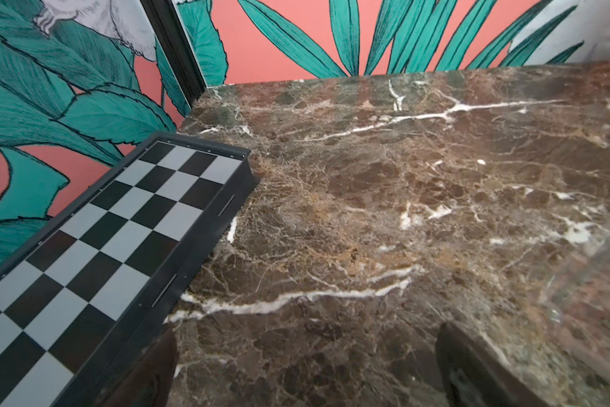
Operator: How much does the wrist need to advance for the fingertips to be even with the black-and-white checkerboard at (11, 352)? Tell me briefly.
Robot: Estimated 1.4 inches.
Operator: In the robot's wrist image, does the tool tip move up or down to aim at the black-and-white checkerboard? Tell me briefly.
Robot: I'd say down.
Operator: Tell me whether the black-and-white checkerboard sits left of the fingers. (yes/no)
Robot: Yes
